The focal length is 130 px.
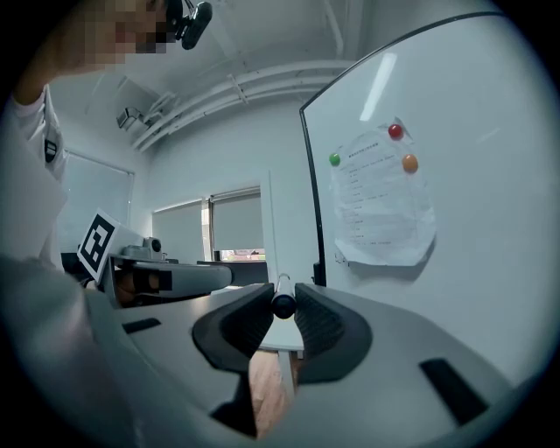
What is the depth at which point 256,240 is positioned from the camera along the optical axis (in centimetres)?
135.3

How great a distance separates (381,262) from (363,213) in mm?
107

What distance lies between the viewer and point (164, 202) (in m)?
1.578

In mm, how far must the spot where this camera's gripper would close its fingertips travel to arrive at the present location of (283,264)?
1092

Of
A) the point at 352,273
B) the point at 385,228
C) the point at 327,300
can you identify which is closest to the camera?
the point at 327,300

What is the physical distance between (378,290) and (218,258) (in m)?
1.658

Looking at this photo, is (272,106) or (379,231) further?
(272,106)

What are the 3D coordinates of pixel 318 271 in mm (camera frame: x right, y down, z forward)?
(108, 153, 379)

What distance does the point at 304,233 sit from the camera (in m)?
1.129

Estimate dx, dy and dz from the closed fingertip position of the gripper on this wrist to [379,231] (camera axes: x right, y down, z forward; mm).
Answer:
(201, -33, 127)

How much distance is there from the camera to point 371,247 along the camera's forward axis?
24.1cm

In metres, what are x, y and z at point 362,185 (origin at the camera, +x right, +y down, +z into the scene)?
(0.180, -0.083, 0.269)

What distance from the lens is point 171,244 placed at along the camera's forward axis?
1.593 m

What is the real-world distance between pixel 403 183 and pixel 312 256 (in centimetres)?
97.7

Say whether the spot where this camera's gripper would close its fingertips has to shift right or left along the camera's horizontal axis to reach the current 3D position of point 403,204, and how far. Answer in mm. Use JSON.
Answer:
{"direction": "right", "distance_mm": 235}

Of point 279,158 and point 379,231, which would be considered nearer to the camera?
point 379,231

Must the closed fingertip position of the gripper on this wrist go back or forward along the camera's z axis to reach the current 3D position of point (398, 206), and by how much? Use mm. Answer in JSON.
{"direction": "forward", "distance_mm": 100}

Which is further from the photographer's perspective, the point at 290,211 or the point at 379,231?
the point at 290,211

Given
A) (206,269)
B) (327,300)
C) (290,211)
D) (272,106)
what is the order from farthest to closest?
(272,106) > (290,211) > (206,269) > (327,300)

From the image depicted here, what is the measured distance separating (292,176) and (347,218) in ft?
3.279

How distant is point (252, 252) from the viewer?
136.6 cm

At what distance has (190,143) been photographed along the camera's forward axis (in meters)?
1.549

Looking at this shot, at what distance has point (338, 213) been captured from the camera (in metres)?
0.314

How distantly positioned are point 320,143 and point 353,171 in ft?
0.485

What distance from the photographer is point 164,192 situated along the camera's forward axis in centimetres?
159.7

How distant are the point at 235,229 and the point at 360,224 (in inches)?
53.02

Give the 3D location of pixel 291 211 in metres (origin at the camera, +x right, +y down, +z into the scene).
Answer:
(0.076, -0.089, 1.168)
